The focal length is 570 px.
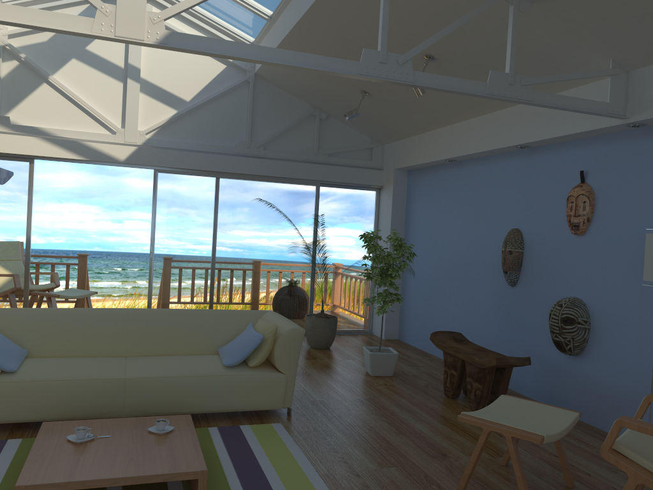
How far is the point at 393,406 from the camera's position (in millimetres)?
4476

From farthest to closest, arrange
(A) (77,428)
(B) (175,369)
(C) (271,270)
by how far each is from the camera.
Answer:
(C) (271,270)
(B) (175,369)
(A) (77,428)

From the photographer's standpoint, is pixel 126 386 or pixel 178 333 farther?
pixel 178 333

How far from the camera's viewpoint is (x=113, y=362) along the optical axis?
13.0 feet

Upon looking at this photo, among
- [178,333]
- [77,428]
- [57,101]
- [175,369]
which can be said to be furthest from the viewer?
[57,101]

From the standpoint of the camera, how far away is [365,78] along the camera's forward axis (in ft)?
10.5

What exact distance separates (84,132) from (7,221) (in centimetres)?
129

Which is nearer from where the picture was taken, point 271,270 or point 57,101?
point 57,101

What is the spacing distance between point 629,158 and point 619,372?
1538 mm

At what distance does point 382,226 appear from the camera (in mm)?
7522

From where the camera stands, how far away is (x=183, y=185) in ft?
22.2

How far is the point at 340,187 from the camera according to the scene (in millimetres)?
7472

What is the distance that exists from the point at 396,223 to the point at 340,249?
0.82 metres

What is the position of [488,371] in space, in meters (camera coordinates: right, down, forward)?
(1.24, 0.97, 4.33)

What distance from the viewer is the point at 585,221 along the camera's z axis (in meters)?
4.38

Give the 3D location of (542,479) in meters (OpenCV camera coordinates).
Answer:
(1.24, 1.34, 3.24)

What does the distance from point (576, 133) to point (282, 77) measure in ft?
11.9

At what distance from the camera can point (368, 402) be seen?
14.9ft

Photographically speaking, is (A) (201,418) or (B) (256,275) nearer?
(A) (201,418)

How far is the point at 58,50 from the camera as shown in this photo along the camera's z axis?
248 inches

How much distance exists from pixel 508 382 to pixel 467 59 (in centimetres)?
260

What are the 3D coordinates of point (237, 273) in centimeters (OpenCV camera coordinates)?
(-111, 35, 703)

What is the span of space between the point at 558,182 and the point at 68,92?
5.20 m
